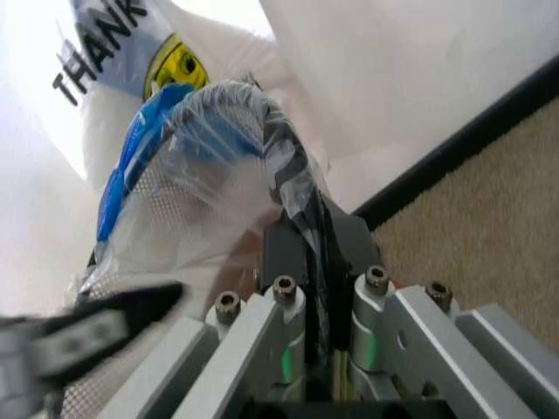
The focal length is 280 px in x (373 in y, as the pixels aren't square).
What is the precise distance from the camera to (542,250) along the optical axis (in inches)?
14.05

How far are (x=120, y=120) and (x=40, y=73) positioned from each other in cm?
9.2

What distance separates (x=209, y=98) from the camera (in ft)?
0.505

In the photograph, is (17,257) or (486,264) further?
(17,257)

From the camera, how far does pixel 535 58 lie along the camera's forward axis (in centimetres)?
41.6

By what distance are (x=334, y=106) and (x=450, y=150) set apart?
0.209 meters

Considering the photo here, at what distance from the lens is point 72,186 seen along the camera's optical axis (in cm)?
43.3

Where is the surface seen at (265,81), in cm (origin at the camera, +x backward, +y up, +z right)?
(-32.4, 11.1, -1.3)

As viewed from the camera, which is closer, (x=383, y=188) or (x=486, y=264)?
(x=486, y=264)

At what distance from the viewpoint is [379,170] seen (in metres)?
0.475

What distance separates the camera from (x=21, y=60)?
0.352 meters

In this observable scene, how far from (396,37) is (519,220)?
10.02 inches

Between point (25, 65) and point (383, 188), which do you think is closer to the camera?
point (25, 65)

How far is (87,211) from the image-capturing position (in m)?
0.456

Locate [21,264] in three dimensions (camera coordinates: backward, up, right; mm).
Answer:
(-491, -71, -448)

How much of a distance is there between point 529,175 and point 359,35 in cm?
29.3

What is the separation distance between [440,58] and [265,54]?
0.880 ft

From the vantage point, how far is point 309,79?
39.7cm

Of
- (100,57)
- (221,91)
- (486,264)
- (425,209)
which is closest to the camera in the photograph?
(221,91)

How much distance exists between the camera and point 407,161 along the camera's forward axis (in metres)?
0.472

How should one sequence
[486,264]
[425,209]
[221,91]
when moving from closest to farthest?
[221,91] → [486,264] → [425,209]

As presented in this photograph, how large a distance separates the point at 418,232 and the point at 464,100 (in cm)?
16.8

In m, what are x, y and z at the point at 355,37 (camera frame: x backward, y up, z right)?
(-0.377, 0.174, 0.106)
